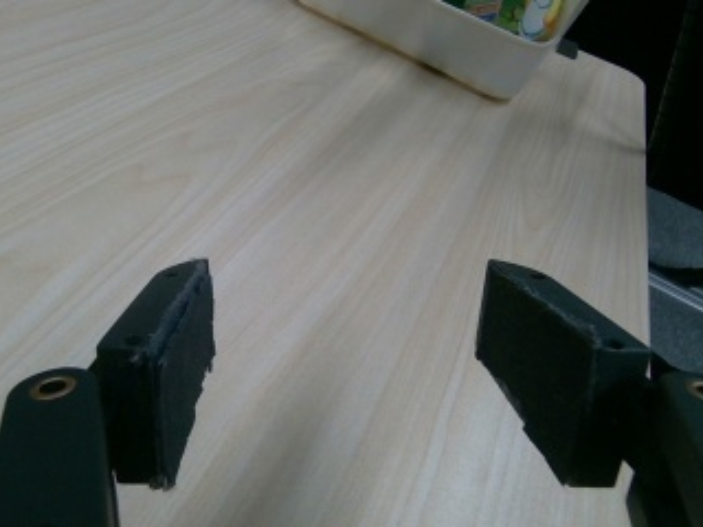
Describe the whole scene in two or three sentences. Two black gripper fingers reach in from the left and right over a pale wood-grain tabletop. At the top of the view is part of a white bin holding some colourful items. Beyond the table's right edge, the background is dark, with a grey floor surface below.
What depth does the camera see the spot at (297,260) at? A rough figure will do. About 215 mm.
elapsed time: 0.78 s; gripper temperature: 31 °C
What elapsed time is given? The elapsed time is 0.78 s.
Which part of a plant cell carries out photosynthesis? Photosynthesis takes place in the chloroplasts.
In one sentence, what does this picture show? It shows an open black gripper over a light wooden-looking table, with a white container partly visible at the top.
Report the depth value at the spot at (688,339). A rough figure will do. About 1180 mm.
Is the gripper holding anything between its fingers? No, it's empty.
